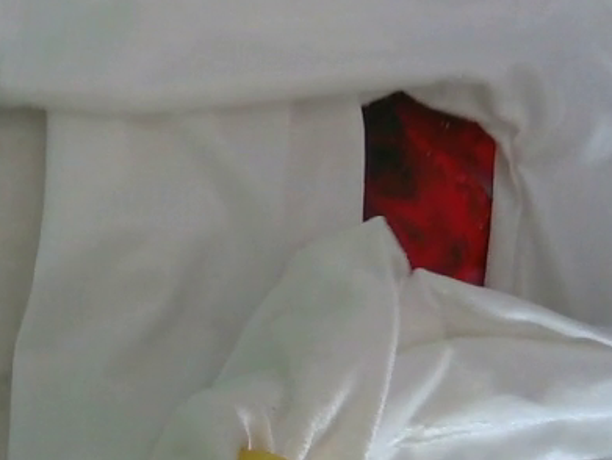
What's the z-distance of point x=270, y=232 from the camera?
A: 4.4 cm
B: 9.3 cm
C: 19.7 cm
D: 2.1 cm
-> C
Tell me the distance between point x=94, y=88 and point x=270, y=232.
A: 6.9 cm
B: 3.4 cm
C: 1.7 cm
-> A
Nearer to camera: point x=136, y=265, or point x=512, y=324?
A: point x=136, y=265
B: point x=512, y=324
-> B
Would point x=72, y=448 be more than 40 cm from the camera in this shot?
A: No
B: Yes
-> A
Tell me which of point x=470, y=97 and point x=567, y=446 sits nearer to the lens.
A: point x=470, y=97
B: point x=567, y=446
-> B
